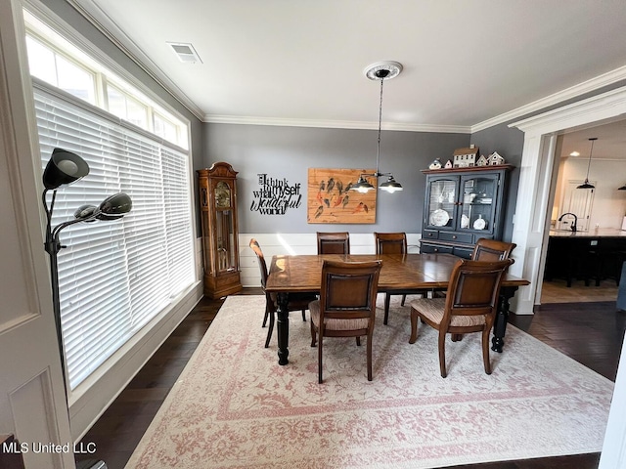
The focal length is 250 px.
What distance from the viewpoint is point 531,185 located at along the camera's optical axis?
3125mm

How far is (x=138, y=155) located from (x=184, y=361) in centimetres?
184

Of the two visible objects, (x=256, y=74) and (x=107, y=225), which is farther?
(x=256, y=74)

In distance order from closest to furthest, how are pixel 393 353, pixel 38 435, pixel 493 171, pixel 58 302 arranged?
pixel 38 435
pixel 58 302
pixel 393 353
pixel 493 171

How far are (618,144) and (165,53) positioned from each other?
7008mm

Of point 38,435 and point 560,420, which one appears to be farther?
point 560,420

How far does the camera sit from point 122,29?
1.83 meters

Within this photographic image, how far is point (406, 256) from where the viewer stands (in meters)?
3.04

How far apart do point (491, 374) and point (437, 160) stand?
283cm

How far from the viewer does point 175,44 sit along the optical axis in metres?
1.99

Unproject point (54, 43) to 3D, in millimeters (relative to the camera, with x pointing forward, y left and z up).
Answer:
(1508, 1542, 1139)

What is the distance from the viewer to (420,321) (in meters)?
3.07

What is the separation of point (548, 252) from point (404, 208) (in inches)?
106

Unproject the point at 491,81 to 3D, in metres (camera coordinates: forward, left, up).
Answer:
(2.52, -1.78, 1.52)

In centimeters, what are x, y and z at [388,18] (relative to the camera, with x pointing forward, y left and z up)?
(167, -50, 143)

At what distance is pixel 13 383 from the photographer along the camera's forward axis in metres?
0.71

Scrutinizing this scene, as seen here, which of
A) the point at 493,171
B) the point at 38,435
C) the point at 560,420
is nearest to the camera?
the point at 38,435

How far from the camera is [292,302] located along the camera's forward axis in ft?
7.87

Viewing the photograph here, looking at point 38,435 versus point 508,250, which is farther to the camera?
point 508,250

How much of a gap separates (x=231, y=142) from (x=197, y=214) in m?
1.24

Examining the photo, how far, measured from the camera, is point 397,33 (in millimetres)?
1826

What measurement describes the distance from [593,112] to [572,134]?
193cm

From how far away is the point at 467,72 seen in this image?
7.70 ft
